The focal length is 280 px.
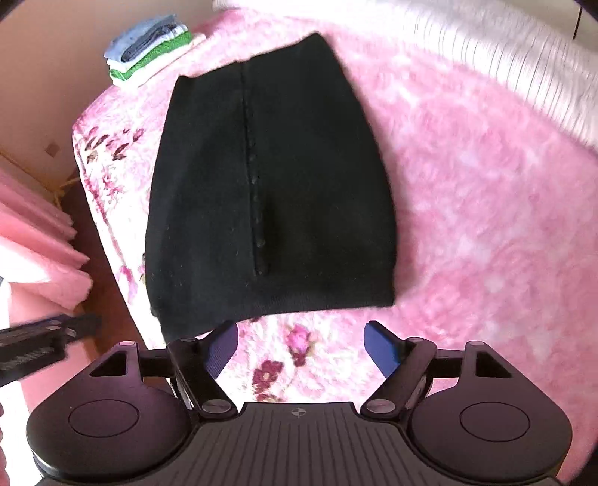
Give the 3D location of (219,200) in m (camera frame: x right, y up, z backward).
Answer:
(-0.106, 0.097, -0.395)

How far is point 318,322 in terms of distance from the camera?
1.054 feet

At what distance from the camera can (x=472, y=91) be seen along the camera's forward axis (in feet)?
1.258

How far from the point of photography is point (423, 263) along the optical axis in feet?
1.033

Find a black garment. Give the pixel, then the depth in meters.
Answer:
(269,186), 0.382 meters

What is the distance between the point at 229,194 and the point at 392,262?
0.245 meters

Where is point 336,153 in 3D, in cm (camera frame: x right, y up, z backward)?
(6.5, 16.2, -37.7)

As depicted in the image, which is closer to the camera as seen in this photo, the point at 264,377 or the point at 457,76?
the point at 264,377

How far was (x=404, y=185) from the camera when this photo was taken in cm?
35.4

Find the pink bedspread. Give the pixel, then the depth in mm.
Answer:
(486, 224), 308 mm

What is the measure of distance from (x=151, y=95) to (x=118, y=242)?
458 mm

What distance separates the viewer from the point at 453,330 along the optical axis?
0.918ft

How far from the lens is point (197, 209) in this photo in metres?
0.401

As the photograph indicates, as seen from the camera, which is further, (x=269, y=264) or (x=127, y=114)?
(x=127, y=114)

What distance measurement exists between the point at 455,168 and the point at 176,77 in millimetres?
725

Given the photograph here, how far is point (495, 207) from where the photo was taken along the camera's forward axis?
311mm

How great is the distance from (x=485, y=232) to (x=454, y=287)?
9.3cm

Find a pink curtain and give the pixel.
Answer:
(37,232)

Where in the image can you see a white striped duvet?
[504, 56]

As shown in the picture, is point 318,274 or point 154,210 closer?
point 318,274

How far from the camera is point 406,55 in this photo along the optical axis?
17.71 inches
